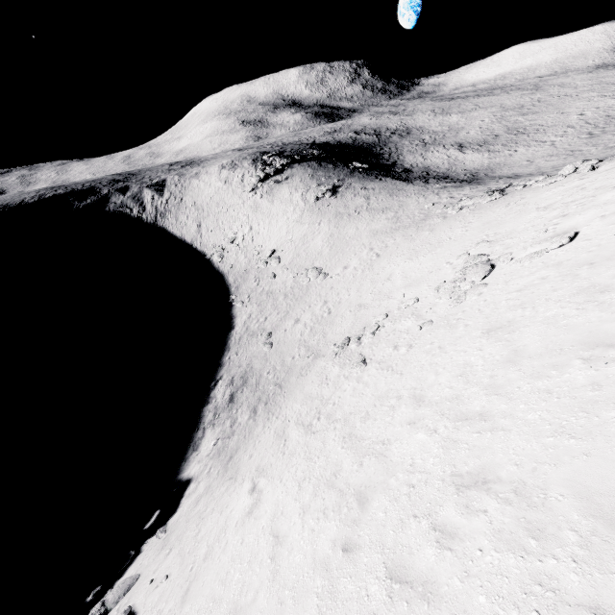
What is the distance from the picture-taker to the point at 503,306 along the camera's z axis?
38.0ft

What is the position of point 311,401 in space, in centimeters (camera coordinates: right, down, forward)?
(24, 527, 1730)

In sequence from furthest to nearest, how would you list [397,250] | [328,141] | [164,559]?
[328,141], [397,250], [164,559]

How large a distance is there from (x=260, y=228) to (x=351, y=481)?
44.0m

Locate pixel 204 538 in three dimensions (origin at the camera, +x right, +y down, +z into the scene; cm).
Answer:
(-398, 890, 1184)

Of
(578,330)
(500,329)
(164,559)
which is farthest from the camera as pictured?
(164,559)

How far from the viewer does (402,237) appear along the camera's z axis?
100ft

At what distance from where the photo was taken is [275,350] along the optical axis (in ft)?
89.0

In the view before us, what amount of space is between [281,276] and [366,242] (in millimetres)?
11804

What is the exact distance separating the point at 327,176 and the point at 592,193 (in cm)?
4167

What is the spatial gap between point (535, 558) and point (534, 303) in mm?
8135

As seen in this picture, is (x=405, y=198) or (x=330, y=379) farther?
(x=405, y=198)

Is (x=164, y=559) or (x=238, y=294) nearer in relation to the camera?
(x=164, y=559)

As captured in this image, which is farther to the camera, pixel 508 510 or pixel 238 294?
pixel 238 294

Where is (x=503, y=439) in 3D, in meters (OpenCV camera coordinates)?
(4.25, 2.87, 6.68)

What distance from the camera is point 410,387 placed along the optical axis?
11.8 meters

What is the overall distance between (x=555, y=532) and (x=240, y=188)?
187 feet

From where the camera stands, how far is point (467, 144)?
58.9 m

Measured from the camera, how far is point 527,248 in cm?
1438

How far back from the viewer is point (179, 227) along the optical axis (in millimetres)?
53531

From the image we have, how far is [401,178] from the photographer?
4831cm

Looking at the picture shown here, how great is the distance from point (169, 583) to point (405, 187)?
46.5m

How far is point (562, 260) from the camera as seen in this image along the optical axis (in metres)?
11.1
